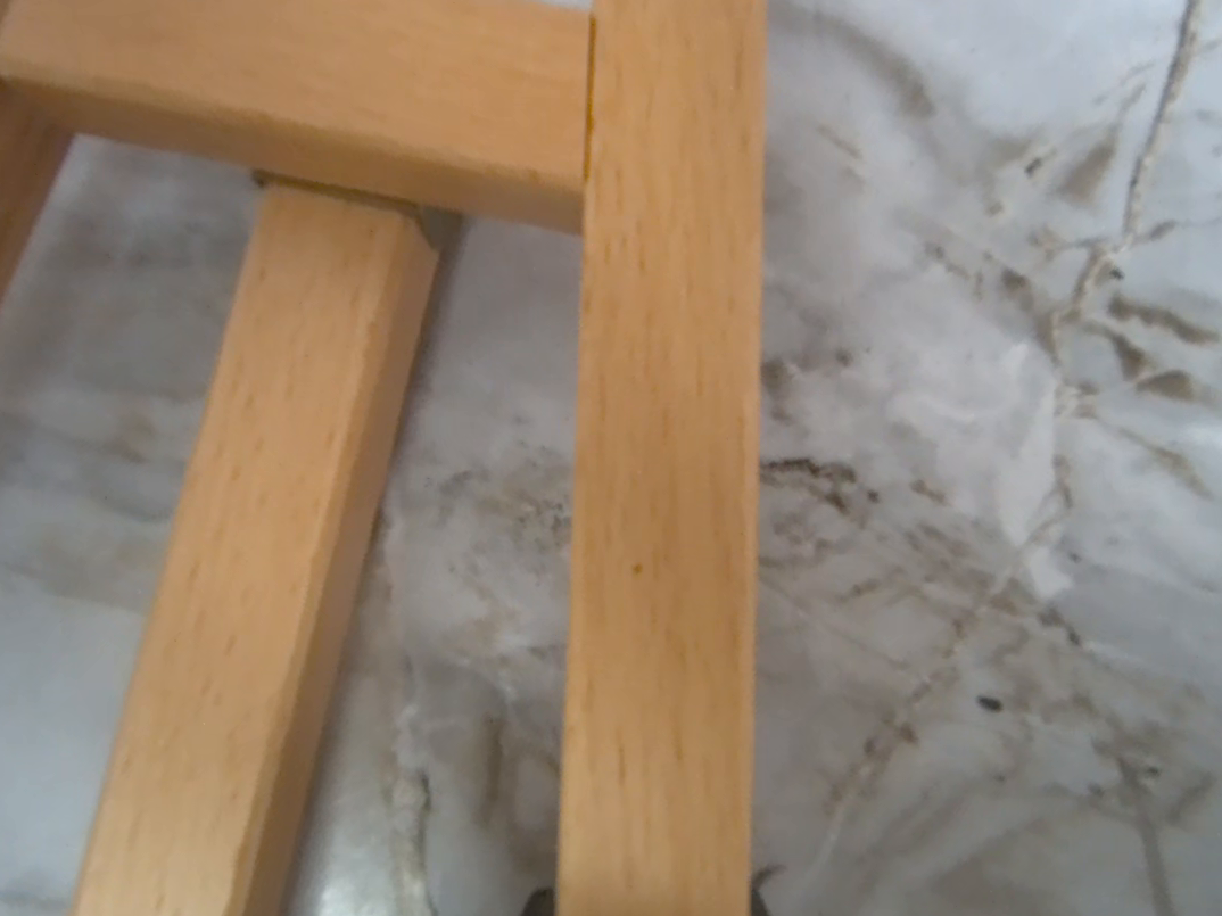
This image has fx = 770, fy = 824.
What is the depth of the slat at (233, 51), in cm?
7.9
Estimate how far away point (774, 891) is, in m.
0.100
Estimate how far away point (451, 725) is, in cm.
10.1
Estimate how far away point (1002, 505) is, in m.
0.109
